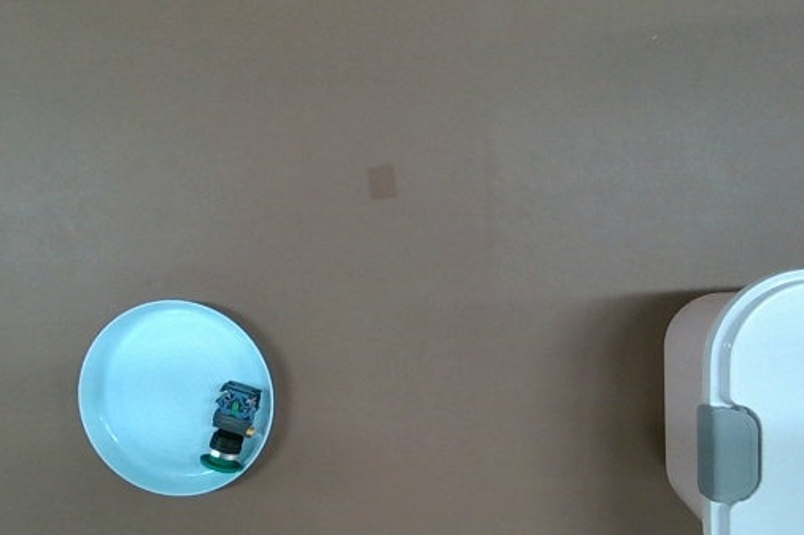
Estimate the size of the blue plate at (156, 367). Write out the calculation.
Real size ≈ 18.3 cm
Edge pixels: (175, 300), (175, 494)
Size in pixels = 494 − 300 = 194 px
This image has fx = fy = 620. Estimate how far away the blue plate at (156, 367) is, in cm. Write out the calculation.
Depth = focal length × real size / size in pixels = 620 × 18.3 / 194 = 58.5 cm
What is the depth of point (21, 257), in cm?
58.5
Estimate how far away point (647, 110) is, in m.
0.534
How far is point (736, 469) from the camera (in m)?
0.407
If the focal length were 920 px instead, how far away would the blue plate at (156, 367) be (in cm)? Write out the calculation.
Depth = focal length × real size / size in pixels = 920 × 18.3 / 194 = 86.8 cm
